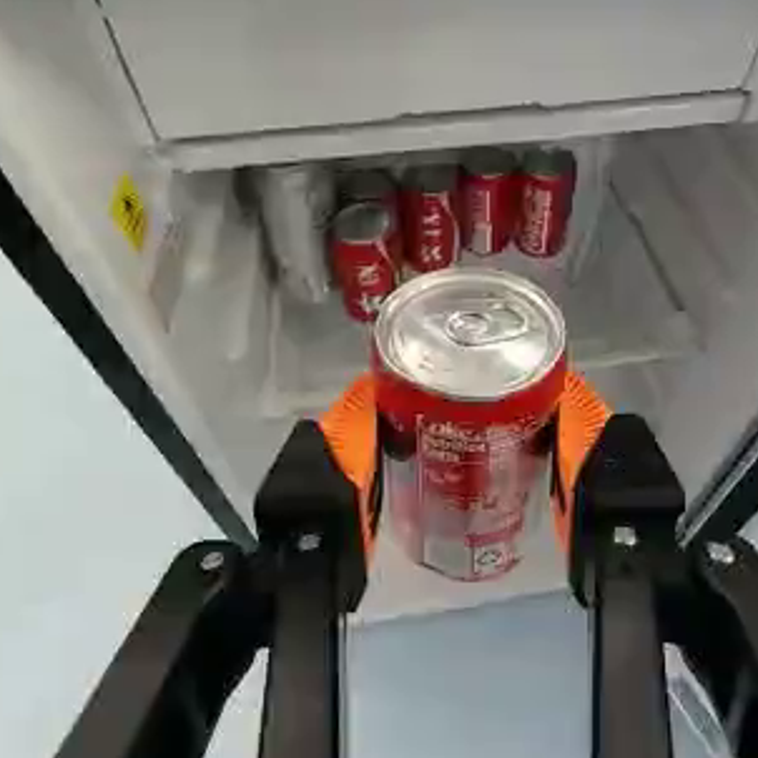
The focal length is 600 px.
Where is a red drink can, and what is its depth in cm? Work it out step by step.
Position in the image: (362, 227)
Edges: (360, 205), (367, 320)
Size in pixels = sqrt((367 - 360)^2 + (320 - 205)^2) = 115 px
Physical size ≈ 9.9 cm
Depth = focal length * physical size / size in pixels = 600 * 9.9 / 115 = 51.7 cm
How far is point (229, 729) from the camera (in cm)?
66.4
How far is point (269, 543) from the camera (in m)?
0.128
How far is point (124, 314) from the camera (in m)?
0.280
